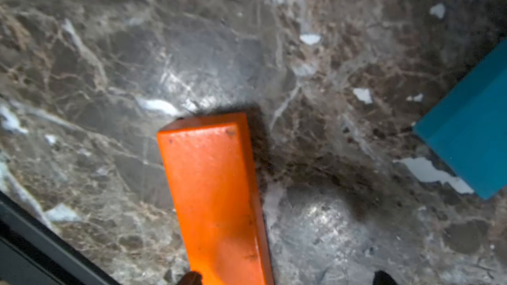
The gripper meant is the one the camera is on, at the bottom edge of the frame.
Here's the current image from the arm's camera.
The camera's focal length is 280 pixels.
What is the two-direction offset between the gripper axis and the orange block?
left: 2.6 centimeters and up: 4.0 centimeters
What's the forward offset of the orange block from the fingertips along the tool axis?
approx. 1.6 centimeters
